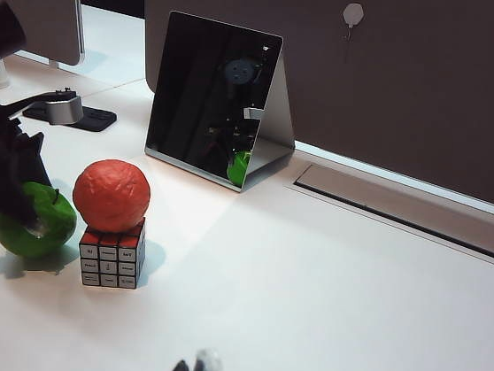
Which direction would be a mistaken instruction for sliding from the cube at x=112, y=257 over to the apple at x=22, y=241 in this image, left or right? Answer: right
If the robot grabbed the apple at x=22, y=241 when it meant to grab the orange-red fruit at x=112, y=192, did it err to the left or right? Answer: left
